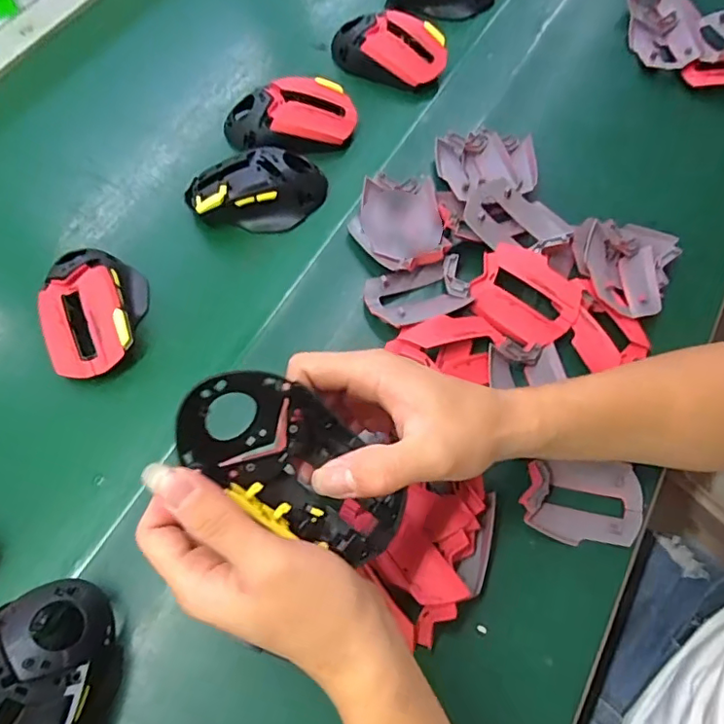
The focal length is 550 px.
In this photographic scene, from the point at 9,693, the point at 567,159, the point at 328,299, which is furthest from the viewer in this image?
the point at 567,159

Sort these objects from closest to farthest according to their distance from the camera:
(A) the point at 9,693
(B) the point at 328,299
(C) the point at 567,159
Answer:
(A) the point at 9,693 → (B) the point at 328,299 → (C) the point at 567,159

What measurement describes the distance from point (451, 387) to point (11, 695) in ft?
0.88

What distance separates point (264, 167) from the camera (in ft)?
1.51

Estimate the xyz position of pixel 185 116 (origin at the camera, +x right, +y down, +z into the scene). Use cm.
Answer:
(-16.7, -23.0, 52.7)

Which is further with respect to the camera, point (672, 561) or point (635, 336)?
point (672, 561)

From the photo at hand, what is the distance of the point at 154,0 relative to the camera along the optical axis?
0.66 m

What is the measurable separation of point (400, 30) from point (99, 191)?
0.32m

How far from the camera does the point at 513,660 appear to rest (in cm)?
32.0

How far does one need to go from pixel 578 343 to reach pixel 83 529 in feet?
1.20

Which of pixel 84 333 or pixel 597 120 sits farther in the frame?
pixel 597 120

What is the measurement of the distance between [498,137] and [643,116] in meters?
0.15

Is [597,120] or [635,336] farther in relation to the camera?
[597,120]

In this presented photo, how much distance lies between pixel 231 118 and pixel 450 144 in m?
0.20

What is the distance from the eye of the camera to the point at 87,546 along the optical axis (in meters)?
0.35

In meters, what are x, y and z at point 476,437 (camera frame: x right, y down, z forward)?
(0.056, 0.038, 0.268)

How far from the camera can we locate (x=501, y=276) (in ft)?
1.35

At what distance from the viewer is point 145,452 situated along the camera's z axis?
375 mm

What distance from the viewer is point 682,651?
0.40 meters

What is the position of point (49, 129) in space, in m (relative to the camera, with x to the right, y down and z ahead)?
(-0.287, -0.211, 0.511)

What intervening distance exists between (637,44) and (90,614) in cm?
67.6

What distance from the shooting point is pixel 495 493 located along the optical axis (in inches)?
13.91

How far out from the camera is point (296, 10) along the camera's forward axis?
986mm
